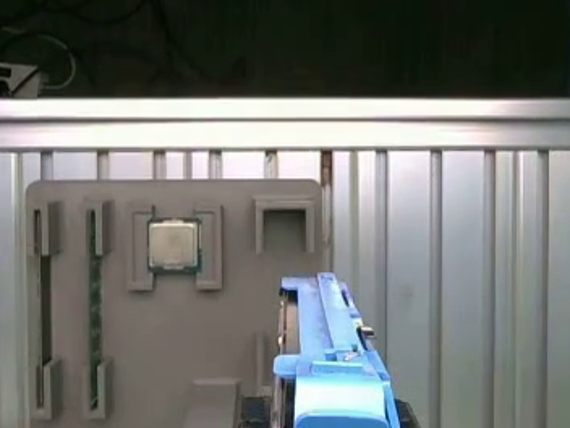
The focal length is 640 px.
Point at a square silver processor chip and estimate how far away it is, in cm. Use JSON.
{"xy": [172, 237], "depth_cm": 43.7}
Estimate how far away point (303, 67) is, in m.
1.28
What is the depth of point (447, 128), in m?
0.46
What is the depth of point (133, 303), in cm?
44.6
